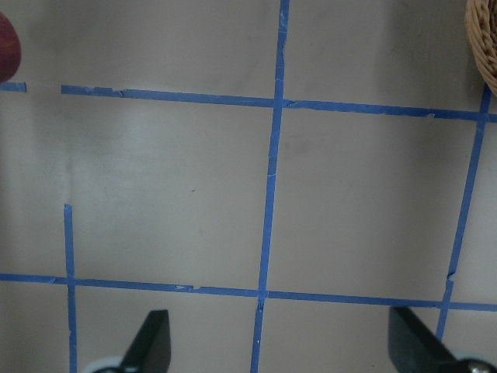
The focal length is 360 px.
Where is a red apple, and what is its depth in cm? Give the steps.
Position in the image: (9, 40)
Endpoints: (10, 22), (10, 78)
Span in pixels = 78 − 22 = 56 px
Real span ≈ 4.8 cm
Depth = focal length × real span / span in pixels = 360 × 4.8 / 56 = 30.9 cm
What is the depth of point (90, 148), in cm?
42.7
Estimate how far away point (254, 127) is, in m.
0.419
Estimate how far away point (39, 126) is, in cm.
42.3
